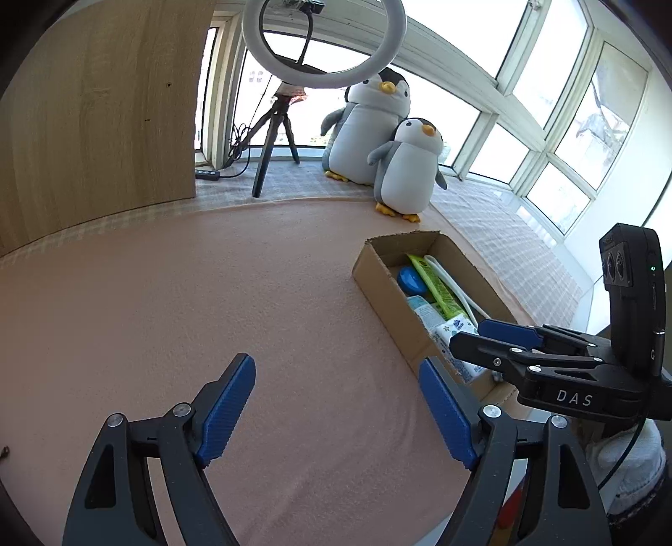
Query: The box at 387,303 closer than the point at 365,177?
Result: Yep
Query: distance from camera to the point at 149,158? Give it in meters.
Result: Around 0.295 m.
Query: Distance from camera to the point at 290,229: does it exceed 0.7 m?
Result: Nope
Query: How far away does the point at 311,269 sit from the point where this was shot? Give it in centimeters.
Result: Around 35.0 cm.
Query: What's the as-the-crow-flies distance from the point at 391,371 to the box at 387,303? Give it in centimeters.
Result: About 8.1 cm, straight-line.
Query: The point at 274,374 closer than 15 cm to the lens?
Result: Nope
